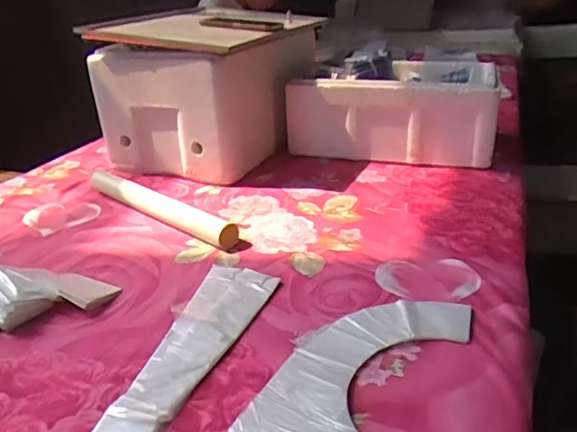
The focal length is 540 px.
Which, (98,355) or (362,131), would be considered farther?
(362,131)

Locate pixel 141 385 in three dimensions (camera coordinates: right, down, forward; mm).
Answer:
(-142, 164, 524)

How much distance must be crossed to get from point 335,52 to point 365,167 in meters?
1.288

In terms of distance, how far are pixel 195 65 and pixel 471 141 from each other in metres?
0.486

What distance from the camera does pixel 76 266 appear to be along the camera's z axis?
0.722 metres

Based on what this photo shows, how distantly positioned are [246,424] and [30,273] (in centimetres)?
34.8

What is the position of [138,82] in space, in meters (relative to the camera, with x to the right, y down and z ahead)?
(-0.257, -0.228, 0.927)

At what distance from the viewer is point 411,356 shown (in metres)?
0.555

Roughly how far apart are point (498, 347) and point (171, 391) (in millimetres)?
335

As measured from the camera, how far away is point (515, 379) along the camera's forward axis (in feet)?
1.721

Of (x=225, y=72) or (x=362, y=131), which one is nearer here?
(x=225, y=72)

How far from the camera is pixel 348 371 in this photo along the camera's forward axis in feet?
1.745

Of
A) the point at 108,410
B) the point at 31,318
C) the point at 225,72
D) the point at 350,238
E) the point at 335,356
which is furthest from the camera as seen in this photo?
the point at 225,72

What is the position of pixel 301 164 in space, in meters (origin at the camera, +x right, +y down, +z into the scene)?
(0.025, -0.097, 1.024)

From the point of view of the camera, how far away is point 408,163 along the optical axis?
1.008 m

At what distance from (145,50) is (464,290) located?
636 millimetres

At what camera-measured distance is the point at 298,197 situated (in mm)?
904

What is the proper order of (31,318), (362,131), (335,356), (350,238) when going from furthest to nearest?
1. (362,131)
2. (350,238)
3. (31,318)
4. (335,356)

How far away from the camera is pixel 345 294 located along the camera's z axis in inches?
25.83

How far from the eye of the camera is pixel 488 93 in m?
0.937

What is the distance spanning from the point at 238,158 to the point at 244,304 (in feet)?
1.270

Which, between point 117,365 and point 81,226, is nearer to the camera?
point 117,365

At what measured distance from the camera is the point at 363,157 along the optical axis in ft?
3.440
